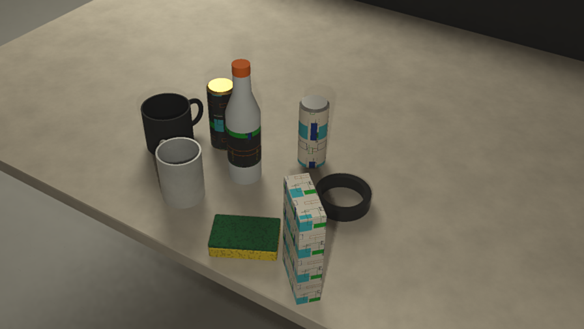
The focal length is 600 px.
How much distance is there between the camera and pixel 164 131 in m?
1.10

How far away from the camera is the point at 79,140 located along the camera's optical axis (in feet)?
3.84

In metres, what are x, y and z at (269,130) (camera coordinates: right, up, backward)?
(-0.045, 0.069, -1.209)

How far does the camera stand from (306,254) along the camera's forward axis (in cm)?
81.6

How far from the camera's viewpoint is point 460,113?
49.89 inches

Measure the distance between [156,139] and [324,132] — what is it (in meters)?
0.31

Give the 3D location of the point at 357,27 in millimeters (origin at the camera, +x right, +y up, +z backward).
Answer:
(169, 352, -1553)

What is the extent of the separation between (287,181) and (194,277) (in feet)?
3.78

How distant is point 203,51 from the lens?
144.5 cm

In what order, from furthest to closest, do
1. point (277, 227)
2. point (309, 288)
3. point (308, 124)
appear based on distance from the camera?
1. point (308, 124)
2. point (277, 227)
3. point (309, 288)

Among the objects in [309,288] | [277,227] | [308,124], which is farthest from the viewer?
[308,124]

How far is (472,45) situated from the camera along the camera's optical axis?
4.899ft

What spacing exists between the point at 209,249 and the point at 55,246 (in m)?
1.23

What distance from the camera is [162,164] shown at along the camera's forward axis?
0.98 metres

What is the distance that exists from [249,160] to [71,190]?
32.0 cm

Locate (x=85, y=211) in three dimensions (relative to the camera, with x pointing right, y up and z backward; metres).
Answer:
(-0.359, -0.081, -1.048)

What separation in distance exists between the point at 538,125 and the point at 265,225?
63.9cm

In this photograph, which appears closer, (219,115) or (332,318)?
(332,318)

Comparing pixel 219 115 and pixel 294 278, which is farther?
pixel 219 115

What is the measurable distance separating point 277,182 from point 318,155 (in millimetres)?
89

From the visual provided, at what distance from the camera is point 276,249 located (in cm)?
92.9

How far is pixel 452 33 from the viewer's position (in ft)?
5.05

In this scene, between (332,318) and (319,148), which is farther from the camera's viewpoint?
(319,148)
